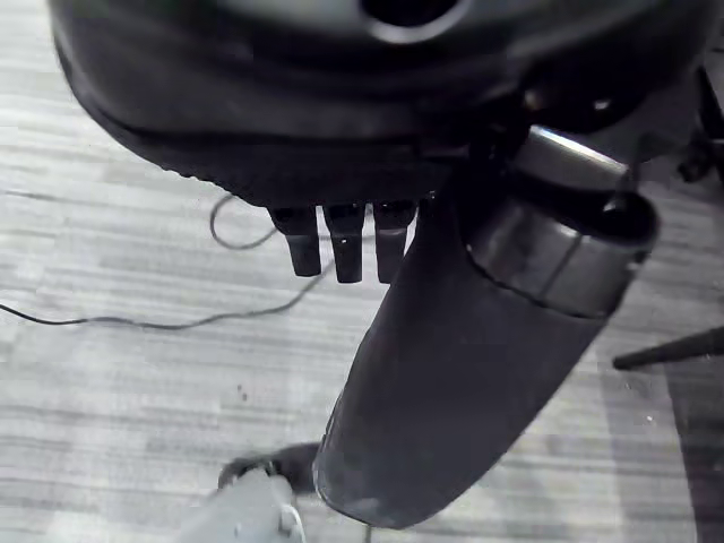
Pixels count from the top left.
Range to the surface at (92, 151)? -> 699 millimeters.
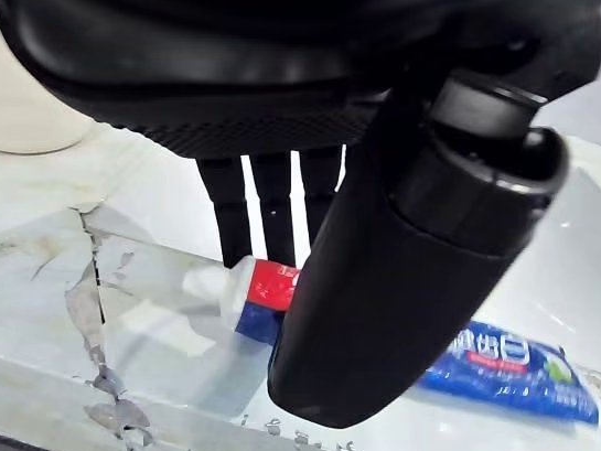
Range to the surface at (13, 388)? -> 173 millimeters.
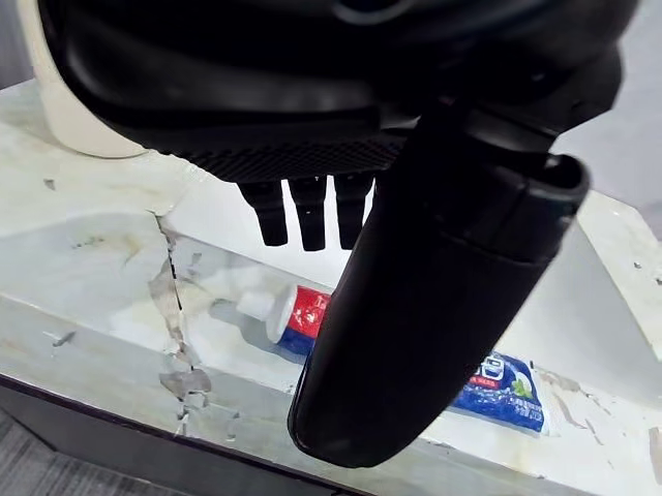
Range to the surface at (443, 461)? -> 214 millimeters.
